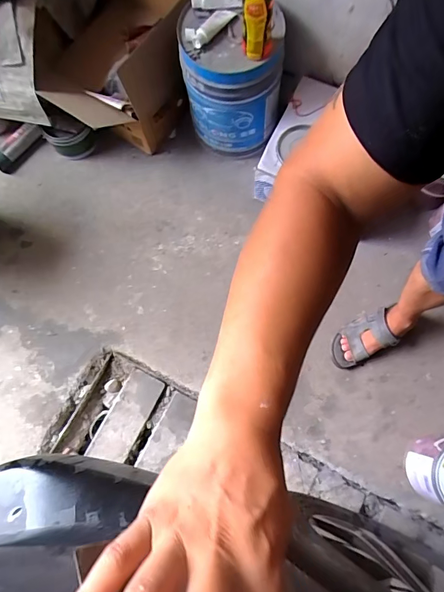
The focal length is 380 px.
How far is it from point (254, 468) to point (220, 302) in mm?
894

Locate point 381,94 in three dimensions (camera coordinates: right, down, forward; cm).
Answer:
(10.4, -13.1, 24.5)

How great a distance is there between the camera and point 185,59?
0.913 meters

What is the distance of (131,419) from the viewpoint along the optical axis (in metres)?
1.024

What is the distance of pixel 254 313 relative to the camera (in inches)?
10.46

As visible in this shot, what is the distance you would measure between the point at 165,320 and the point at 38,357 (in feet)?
1.199

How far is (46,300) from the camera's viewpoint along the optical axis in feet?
3.775

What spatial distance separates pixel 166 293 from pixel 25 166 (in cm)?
63.0

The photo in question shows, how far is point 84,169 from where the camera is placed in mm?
1268

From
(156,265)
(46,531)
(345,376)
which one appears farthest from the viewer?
(156,265)

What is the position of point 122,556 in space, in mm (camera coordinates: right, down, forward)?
(-49, 129, 193)

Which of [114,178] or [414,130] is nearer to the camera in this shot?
[414,130]

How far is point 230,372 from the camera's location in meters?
0.256

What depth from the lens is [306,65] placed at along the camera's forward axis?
105.4cm

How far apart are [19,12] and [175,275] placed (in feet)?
2.499

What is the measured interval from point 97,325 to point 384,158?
3.240 feet

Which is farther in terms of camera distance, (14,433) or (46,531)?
(14,433)

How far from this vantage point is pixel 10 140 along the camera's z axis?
125.9cm

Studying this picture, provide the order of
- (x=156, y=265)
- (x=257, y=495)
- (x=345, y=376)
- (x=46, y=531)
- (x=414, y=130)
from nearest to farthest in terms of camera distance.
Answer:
(x=257, y=495) → (x=414, y=130) → (x=46, y=531) → (x=345, y=376) → (x=156, y=265)

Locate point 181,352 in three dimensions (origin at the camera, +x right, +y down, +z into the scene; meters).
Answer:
(-0.110, 0.155, 1.070)

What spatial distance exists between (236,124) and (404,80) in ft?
2.941

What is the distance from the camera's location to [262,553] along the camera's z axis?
19.1cm
